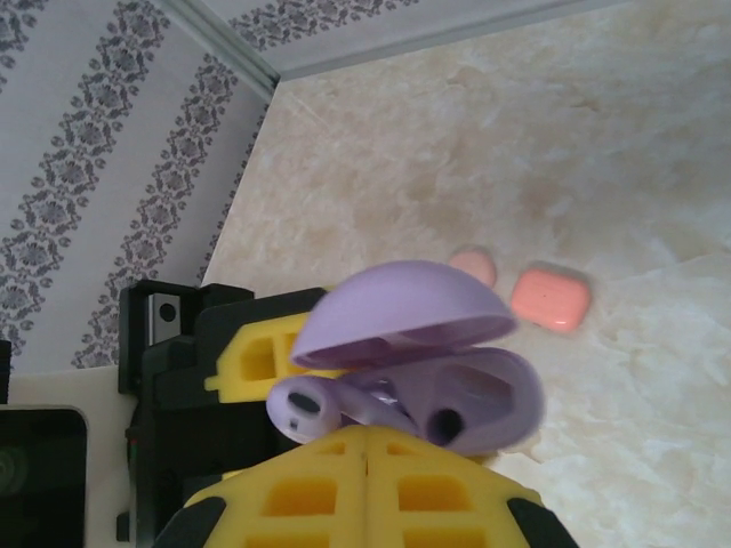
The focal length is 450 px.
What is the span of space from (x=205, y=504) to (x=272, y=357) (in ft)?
0.183

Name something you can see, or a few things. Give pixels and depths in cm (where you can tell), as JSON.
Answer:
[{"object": "salmon-pink bean-like earbud", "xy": [474, 268]}, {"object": "small salmon-pink rounded-square plastic case", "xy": [551, 297], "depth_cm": 36.1}]

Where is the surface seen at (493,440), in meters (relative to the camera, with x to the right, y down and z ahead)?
(0.025, 0.032, 0.088)

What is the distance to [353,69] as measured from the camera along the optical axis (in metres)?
0.650

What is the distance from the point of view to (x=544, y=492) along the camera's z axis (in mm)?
336

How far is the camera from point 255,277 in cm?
62.2

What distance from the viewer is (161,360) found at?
0.122m

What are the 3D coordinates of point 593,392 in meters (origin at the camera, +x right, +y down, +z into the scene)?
(0.173, 0.086, 0.339)

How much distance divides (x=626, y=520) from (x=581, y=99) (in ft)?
1.171

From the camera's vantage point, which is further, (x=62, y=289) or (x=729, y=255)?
(x=62, y=289)

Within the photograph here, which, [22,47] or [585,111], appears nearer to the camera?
[585,111]

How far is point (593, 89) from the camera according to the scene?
420 mm

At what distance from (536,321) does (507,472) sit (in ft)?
0.402

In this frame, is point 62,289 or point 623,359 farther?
point 62,289

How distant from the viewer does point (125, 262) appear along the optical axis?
2.205 ft

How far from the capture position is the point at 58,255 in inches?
23.76

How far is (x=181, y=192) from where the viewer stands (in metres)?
0.726

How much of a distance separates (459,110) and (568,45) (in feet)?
0.403
